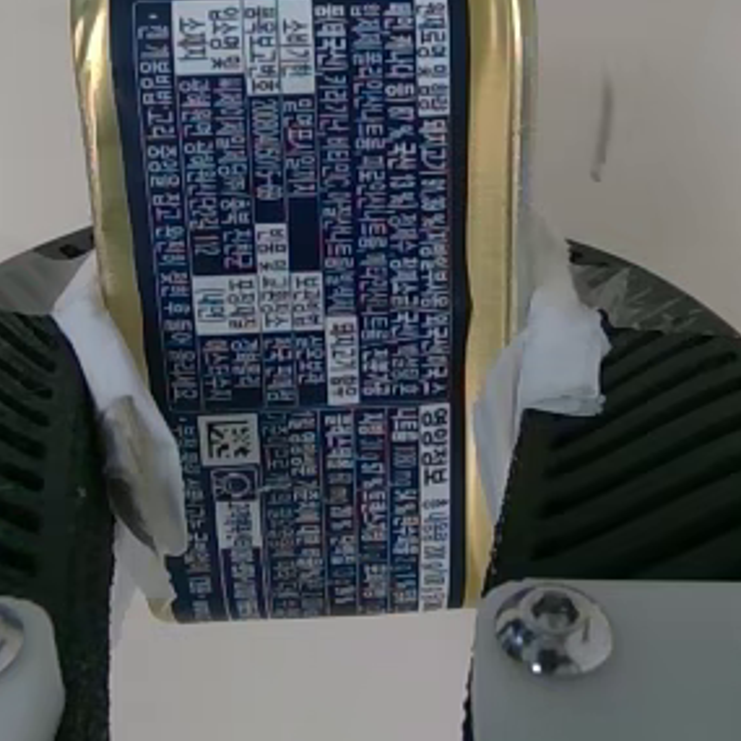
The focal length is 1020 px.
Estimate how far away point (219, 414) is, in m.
0.110
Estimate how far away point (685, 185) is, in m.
0.239
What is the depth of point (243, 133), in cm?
10.1
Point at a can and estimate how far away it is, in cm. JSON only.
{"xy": [308, 89], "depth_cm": 10.0}
